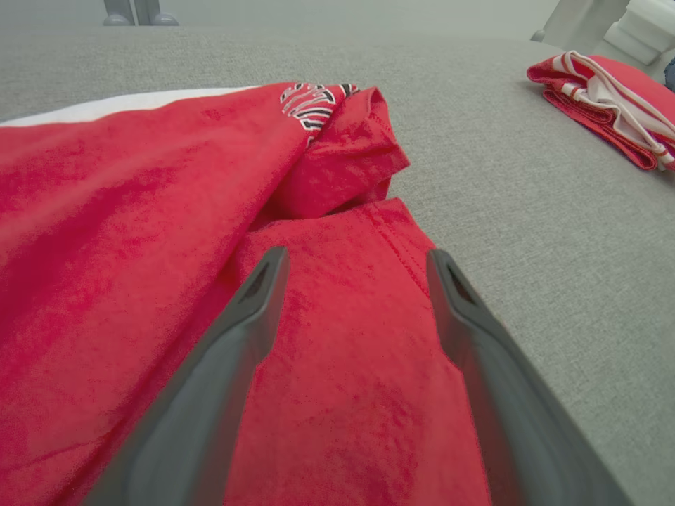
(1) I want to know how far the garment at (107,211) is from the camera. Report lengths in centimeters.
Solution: Its depth is about 12.1 cm.
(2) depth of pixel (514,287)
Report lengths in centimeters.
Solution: 18.5 cm or so.
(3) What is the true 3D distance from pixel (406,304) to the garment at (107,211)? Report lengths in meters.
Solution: Estimated: 0.117 m.
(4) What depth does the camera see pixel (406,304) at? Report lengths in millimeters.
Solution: Close to 138 mm.
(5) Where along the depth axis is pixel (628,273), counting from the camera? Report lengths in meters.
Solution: Its depth is about 0.215 m.
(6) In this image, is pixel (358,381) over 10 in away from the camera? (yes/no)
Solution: No
